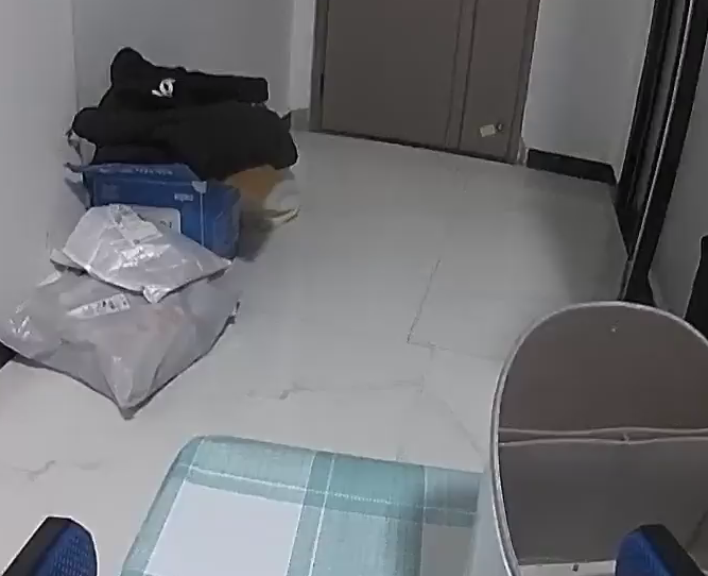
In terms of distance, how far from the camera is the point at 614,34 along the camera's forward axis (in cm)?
219.0

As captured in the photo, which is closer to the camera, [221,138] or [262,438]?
[262,438]

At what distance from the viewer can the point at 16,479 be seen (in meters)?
0.890

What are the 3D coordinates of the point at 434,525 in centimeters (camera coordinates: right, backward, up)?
(4.8, -36.6, -13.9)

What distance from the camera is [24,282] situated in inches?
47.50

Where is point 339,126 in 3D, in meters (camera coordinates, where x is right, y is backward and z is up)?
(-0.061, -2.672, 0.670)

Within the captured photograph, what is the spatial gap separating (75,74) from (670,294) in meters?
1.334

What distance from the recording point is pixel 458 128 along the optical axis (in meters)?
2.549

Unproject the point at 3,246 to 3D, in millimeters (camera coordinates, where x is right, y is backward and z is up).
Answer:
(-666, -1124, 93)

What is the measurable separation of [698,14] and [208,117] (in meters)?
0.928

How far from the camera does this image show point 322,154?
240.5 cm

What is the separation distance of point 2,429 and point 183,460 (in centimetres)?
77.8

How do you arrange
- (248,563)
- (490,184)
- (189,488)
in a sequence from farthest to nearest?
(490,184) > (189,488) > (248,563)

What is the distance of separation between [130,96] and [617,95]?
1820 mm

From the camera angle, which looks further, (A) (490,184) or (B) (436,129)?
(B) (436,129)

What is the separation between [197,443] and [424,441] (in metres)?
0.706

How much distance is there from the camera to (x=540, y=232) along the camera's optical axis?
6.308 ft

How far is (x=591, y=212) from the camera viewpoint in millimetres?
2139

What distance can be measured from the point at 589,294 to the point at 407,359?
1.972 ft

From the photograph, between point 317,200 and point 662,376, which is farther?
point 317,200

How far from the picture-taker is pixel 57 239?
129.3 centimetres

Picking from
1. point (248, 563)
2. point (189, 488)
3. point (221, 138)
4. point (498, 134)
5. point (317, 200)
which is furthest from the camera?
point (498, 134)

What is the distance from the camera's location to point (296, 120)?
2672mm
